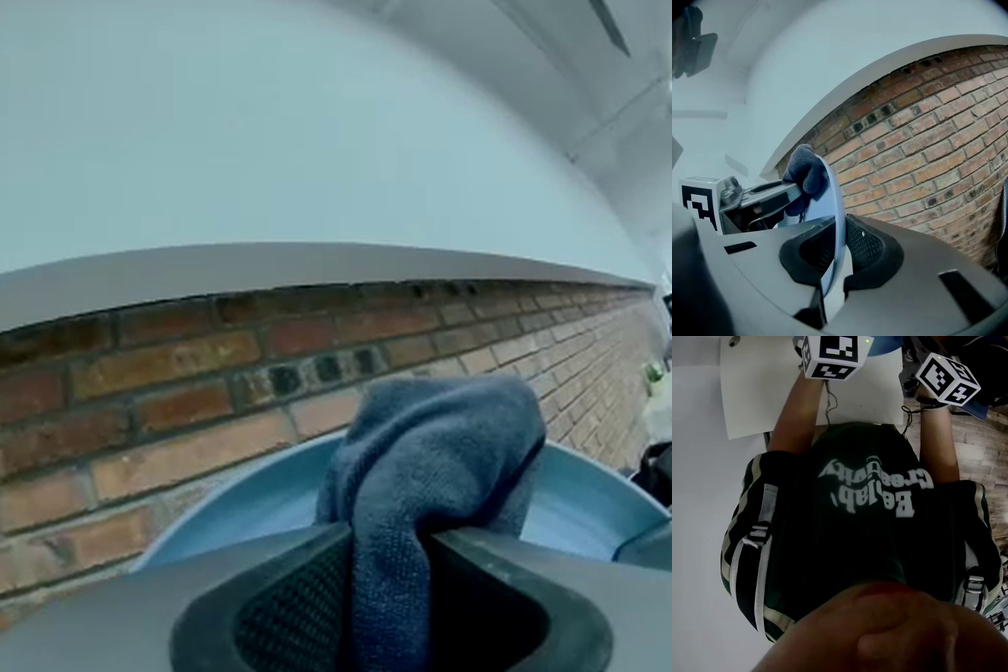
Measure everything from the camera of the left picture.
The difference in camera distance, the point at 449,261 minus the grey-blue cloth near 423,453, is four hundred eleven millimetres.
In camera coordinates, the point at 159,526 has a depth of two hundred eighty-two millimetres.
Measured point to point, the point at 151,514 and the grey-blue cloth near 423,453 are three hundred thirty-two millimetres apart.
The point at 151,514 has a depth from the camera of two hundred eighty-five millimetres.
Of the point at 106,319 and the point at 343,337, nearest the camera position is the point at 106,319.
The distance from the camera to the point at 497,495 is ninety-seven millimetres.
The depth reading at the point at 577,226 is one thousand sixty-four millimetres.
